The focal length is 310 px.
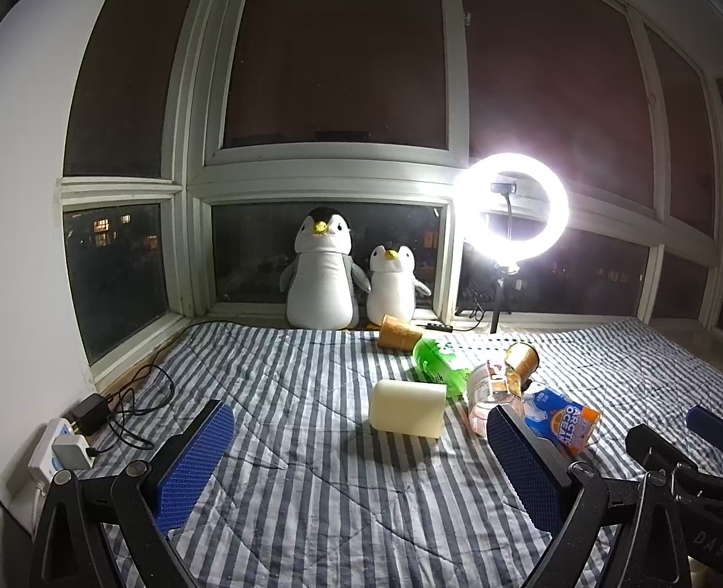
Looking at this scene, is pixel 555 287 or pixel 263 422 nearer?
pixel 263 422

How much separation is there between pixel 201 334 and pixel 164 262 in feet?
0.85

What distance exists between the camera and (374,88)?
67.7cm

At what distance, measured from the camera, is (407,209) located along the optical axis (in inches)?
31.34

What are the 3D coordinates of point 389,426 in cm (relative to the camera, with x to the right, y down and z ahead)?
(3.7, 17.6, 38.2)

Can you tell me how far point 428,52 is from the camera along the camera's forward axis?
25.22 inches

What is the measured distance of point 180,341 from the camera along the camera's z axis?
2.036 feet

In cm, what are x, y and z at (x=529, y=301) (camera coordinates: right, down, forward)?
(53.1, 1.6, 87.2)

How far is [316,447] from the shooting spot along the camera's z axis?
0.36 m

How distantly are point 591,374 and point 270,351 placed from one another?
2.294ft

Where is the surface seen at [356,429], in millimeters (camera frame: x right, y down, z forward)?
(-6, 188, 400)

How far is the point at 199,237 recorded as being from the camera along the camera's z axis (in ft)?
2.53

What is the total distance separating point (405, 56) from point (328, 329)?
756 mm

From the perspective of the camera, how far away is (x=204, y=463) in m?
0.08

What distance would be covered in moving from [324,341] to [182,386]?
1.044 ft

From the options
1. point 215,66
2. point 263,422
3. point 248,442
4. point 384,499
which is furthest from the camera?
point 215,66

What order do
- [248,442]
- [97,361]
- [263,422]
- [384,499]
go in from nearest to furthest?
[384,499] → [248,442] → [263,422] → [97,361]

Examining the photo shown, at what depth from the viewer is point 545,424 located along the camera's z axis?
35.4 cm

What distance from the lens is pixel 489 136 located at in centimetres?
71.2

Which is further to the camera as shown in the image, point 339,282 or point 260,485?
point 339,282

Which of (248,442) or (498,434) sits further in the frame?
(248,442)

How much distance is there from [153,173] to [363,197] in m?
0.57

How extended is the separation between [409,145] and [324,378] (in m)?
0.59
